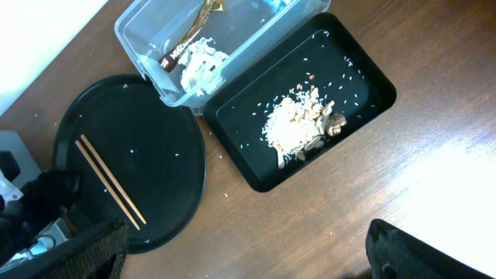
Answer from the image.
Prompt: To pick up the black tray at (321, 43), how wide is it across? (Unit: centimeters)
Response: The black tray at (321, 43) is roughly 19 cm across.

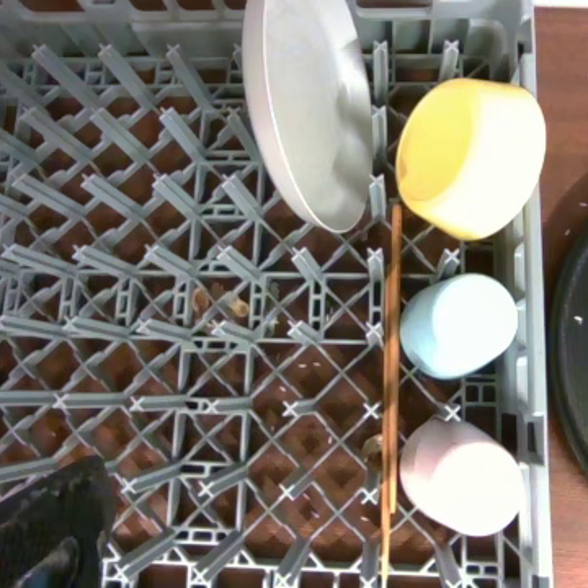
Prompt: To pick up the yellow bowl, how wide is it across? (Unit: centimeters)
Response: The yellow bowl is roughly 11 cm across.

